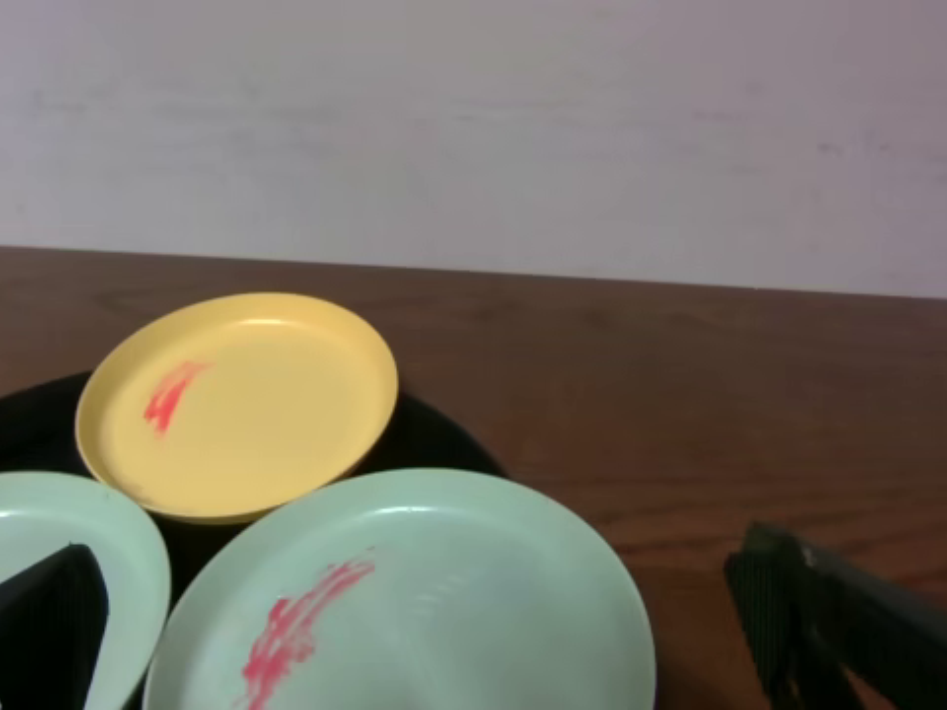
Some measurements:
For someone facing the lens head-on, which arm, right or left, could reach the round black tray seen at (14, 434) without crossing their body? Right.
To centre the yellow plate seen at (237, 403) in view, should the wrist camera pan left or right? Left.
